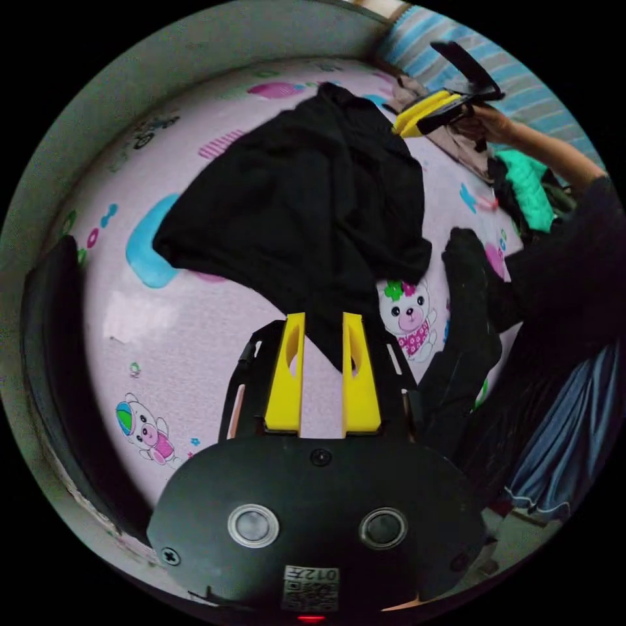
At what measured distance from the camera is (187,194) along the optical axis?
0.178 metres

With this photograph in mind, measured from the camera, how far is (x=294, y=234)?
0.677 ft

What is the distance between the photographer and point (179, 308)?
0.181 m

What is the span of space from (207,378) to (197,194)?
23.5 centimetres

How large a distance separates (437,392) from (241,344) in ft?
0.888

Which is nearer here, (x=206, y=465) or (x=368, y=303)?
(x=206, y=465)

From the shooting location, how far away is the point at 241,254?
7.64 inches

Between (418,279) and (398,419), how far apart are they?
0.766ft

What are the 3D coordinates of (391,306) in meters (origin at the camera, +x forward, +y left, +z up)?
(0.231, -0.102, 0.015)

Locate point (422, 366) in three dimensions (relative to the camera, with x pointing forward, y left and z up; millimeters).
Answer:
(240, -160, -71)

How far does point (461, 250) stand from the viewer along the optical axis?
0.233m

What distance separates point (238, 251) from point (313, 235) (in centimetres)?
9.0

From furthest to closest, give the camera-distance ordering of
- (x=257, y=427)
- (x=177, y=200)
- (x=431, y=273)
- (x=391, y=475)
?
(x=431, y=273) > (x=177, y=200) > (x=257, y=427) > (x=391, y=475)

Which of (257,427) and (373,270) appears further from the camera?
(373,270)

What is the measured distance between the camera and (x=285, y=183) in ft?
0.664

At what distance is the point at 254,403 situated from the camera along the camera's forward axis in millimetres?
68

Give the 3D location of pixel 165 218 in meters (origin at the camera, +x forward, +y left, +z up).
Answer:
(0.171, 0.194, 0.130)

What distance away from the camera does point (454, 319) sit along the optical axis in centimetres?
24.4

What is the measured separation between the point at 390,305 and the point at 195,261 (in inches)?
9.83

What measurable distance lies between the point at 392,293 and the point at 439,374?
141 millimetres

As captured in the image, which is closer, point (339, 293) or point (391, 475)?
point (391, 475)

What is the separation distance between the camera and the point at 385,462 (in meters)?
0.044

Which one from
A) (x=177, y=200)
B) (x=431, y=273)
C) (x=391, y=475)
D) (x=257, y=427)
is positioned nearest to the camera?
(x=391, y=475)
